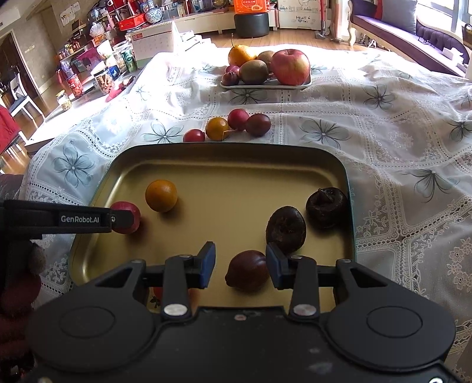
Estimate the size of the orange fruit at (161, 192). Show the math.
Actual size: about 4.0 cm
Opposite edges: (161, 179), (161, 213)
Size in pixels = 213 - 179 = 34 px
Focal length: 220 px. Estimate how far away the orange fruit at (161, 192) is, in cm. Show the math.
Depth = focal length * actual size / size in pixels = 220 * 4.0 / 34 = 25.9 cm
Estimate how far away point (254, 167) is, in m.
0.279
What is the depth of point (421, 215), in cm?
17.2
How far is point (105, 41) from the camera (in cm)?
99.3
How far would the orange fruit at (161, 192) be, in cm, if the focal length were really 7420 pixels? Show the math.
Depth = focal length * actual size / size in pixels = 7420 * 4.0 / 34 = 872.9 cm
